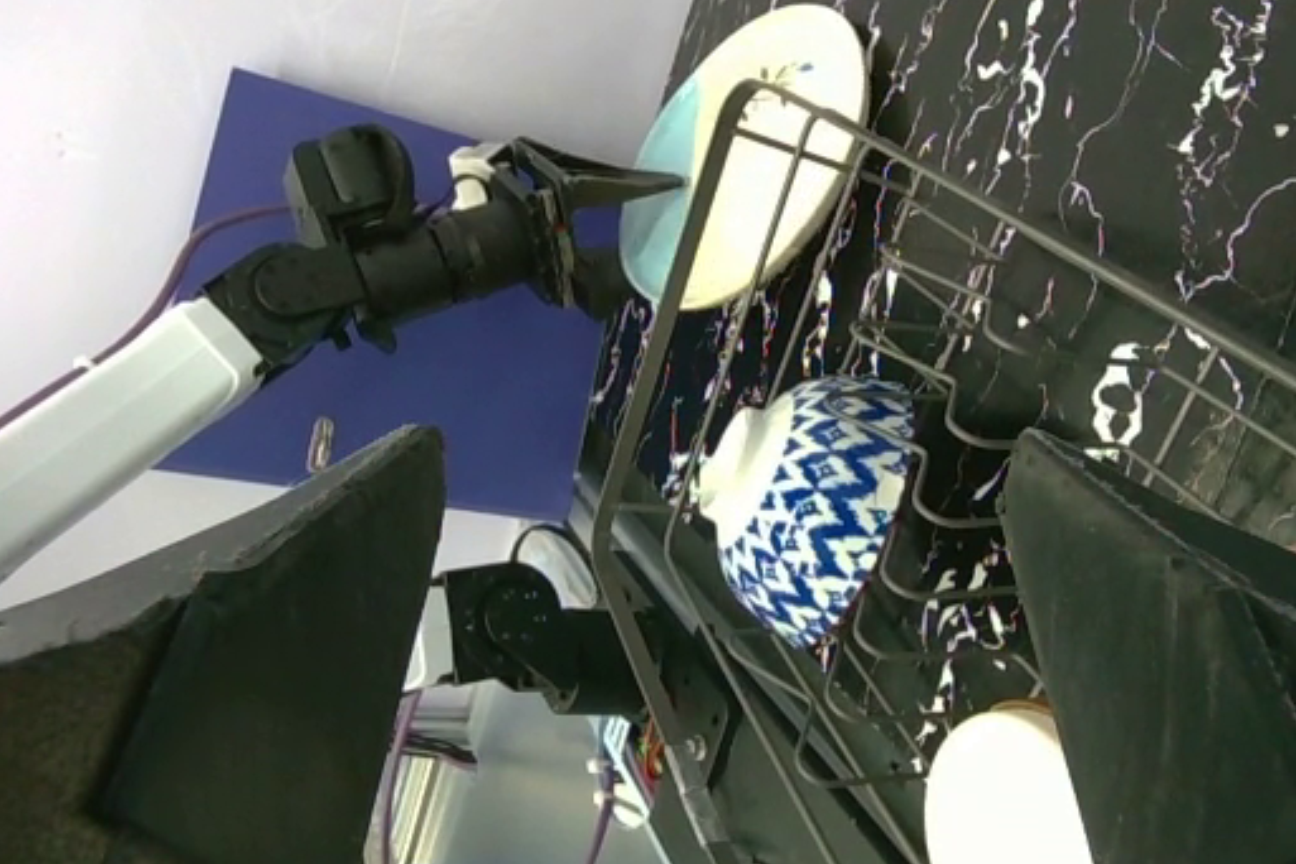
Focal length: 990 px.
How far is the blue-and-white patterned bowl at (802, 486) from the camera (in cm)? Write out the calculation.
Actual size ≈ 10.0 cm
Opposite edges: (739, 596), (871, 381)
Size in the image = √((871 − 739)² + (596 − 381)²) = 252 px
Depth = focal length × actual size / size in the image = 990 × 10.0 / 252 = 39.3 cm
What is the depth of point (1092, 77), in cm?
41.9
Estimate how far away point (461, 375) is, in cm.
76.3
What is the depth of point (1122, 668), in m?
0.103
